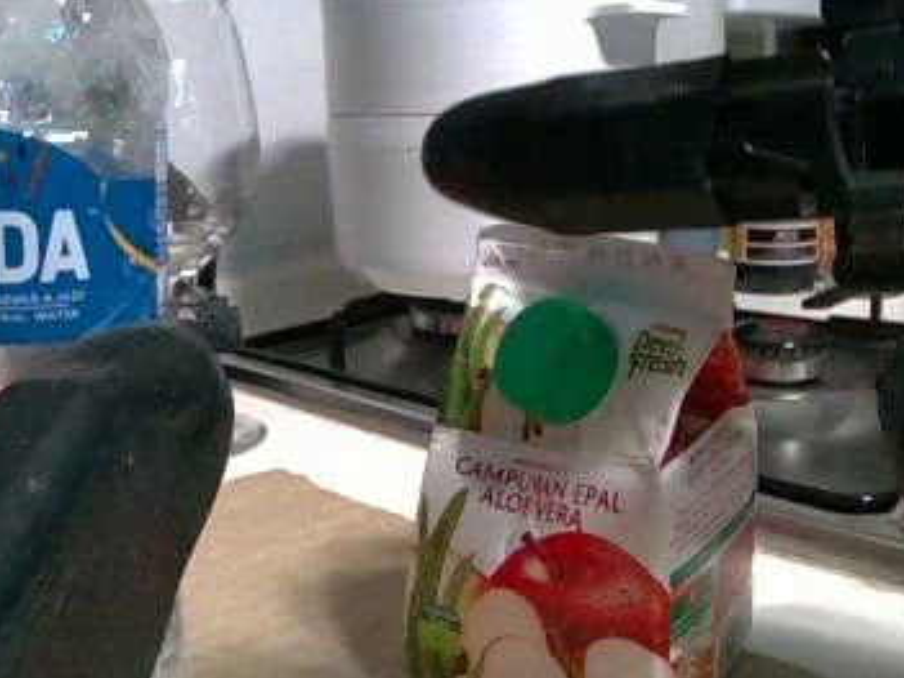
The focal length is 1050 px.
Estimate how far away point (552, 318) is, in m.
0.235
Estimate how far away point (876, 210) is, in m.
0.183
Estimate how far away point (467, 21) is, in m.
0.474
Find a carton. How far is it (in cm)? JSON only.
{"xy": [580, 527], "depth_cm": 22.2}
